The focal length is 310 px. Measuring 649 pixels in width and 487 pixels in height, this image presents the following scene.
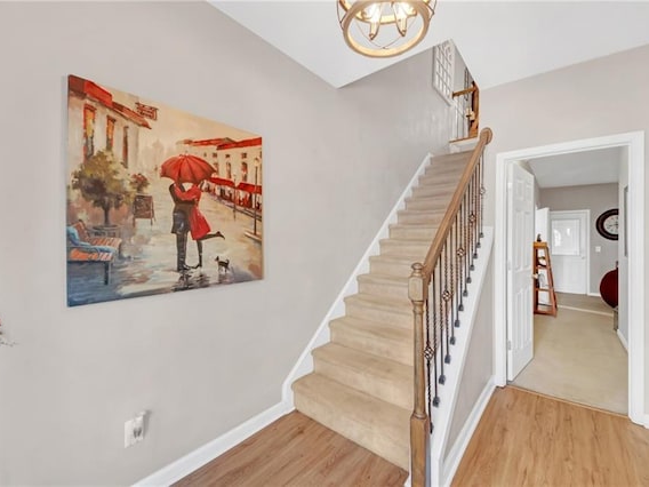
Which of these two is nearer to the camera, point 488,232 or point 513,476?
point 513,476

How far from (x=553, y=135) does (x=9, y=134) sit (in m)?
3.28

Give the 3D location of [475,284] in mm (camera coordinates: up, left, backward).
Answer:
(-301, -1126, -2278)

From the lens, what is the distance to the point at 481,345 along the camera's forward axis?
2354 millimetres

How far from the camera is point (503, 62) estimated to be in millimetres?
2373

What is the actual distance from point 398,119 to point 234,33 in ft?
7.31

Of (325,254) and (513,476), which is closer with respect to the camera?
(513,476)

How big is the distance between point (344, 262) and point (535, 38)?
6.97ft

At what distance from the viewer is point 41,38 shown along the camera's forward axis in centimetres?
125

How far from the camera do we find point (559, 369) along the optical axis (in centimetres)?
298

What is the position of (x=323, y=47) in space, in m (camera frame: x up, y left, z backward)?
(1.30, 0.00, -2.08)

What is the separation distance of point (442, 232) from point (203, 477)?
1857 mm

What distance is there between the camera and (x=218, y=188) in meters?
1.80

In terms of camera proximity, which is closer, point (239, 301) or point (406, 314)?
point (239, 301)

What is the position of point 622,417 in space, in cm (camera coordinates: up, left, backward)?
(-125, -213, -216)

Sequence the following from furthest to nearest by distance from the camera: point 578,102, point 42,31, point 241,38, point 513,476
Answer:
point 578,102
point 241,38
point 513,476
point 42,31

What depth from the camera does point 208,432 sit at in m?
1.83

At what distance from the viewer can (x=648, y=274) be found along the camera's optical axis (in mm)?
2060

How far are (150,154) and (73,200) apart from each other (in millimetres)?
383

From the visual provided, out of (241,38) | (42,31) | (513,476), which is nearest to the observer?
(42,31)

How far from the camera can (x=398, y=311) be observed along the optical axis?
2421 mm

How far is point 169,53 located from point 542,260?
6017mm

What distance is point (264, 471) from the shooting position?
1.72 metres
